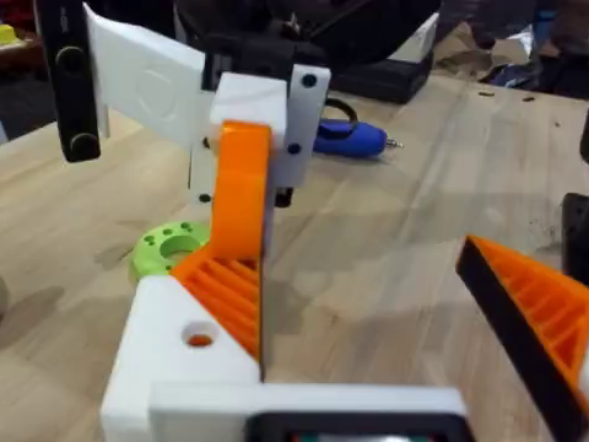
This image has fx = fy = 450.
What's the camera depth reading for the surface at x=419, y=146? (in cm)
66.3 cm or so.
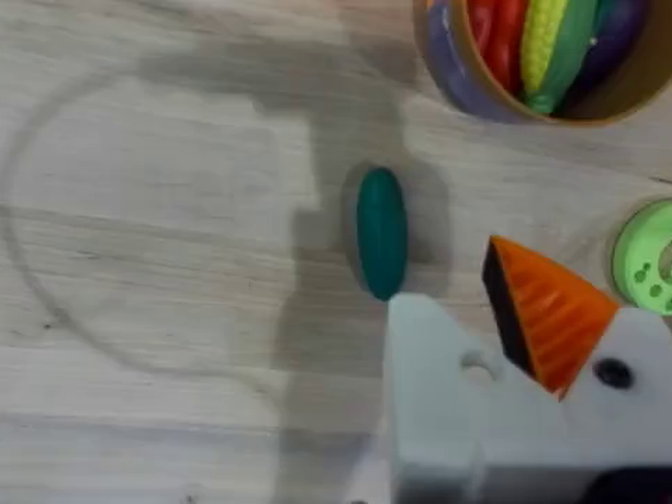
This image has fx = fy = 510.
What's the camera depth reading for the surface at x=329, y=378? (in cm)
37.0 cm or so.
